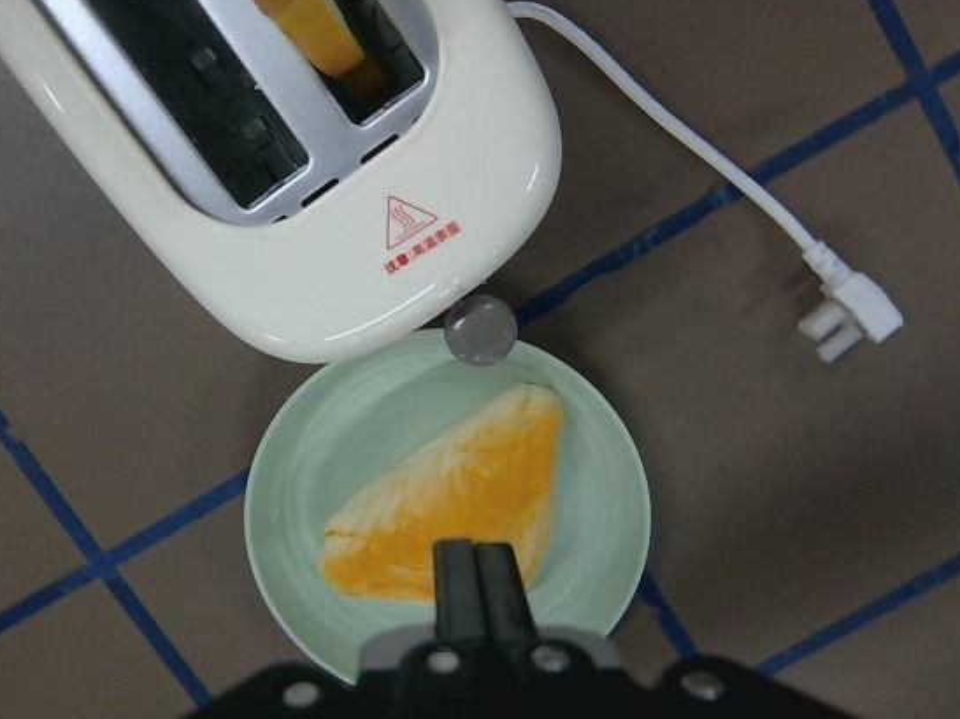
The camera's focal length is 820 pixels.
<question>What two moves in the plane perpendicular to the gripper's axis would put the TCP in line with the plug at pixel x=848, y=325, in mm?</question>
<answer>The alignment correction needed for the plug at pixel x=848, y=325 in the gripper's own frame is 192 mm to the right and 23 mm up.</answer>
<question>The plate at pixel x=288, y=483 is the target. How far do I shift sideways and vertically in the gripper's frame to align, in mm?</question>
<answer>The sideways and vertical offset from the gripper's axis to the plate at pixel x=288, y=483 is 76 mm to the left and 59 mm down.</answer>
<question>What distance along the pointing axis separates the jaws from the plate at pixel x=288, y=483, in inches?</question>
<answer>10 in along the approach axis.</answer>
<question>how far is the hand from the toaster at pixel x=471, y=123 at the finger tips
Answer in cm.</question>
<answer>Something like 13 cm.</answer>
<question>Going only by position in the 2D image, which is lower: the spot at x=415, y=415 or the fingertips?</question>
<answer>The fingertips are lower in the 2D image.</answer>
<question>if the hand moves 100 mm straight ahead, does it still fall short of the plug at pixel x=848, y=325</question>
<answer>yes</answer>
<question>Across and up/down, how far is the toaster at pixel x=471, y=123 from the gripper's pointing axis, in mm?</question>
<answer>It's 4 mm to the right and 100 mm up in the gripper's frame.</answer>
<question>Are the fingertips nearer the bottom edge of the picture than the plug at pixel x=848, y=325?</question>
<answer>Yes.</answer>
